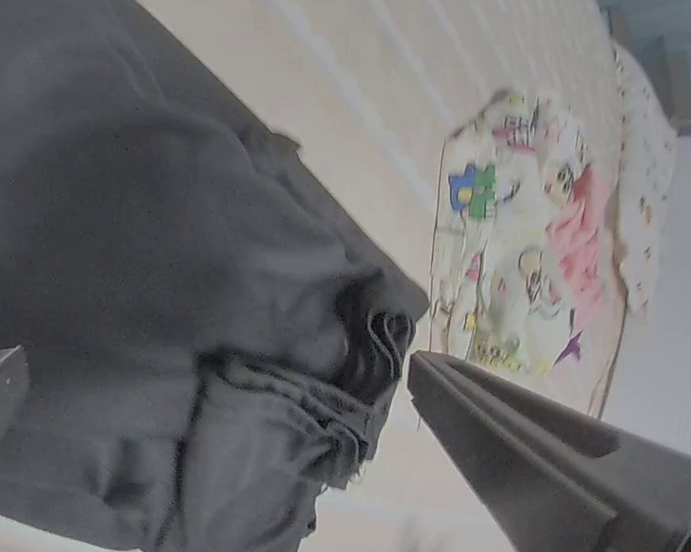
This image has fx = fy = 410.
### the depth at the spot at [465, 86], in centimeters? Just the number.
37.6

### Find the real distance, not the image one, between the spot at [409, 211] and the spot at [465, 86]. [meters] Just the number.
0.154

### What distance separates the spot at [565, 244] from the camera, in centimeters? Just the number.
44.1

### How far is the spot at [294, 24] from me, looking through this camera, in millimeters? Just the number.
213

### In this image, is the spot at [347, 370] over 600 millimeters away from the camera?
no

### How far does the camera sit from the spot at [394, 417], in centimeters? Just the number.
35.1

